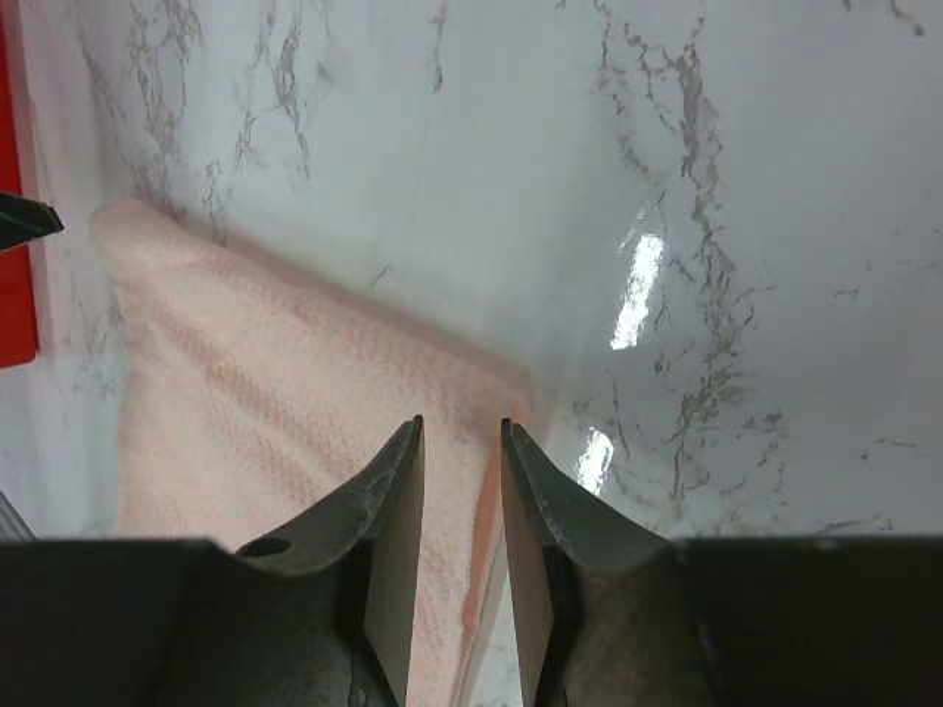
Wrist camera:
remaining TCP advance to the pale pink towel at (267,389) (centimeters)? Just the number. 6
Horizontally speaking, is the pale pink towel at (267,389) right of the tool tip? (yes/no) No.
